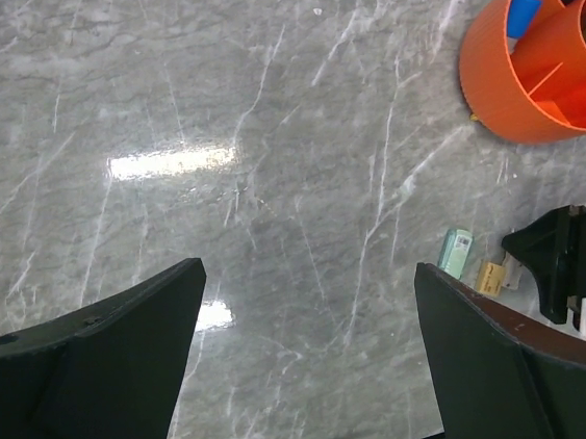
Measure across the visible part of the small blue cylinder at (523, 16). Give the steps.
True span ≈ 2.2 cm
Endpoints: (508, 9), (532, 21)
Span in pixels = √((532 − 508)² + (21 − 9)²) = 27 px
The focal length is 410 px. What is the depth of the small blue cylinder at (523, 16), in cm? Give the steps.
Depth = focal length × true span ÷ span in pixels = 410 × 2.2 ÷ 27 = 33.4 cm
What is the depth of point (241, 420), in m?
0.375
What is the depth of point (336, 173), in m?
0.381
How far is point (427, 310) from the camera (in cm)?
13.3
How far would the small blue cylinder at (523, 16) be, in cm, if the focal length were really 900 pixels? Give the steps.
Depth = focal length × true span ÷ span in pixels = 900 × 2.2 ÷ 27 = 73.3 cm
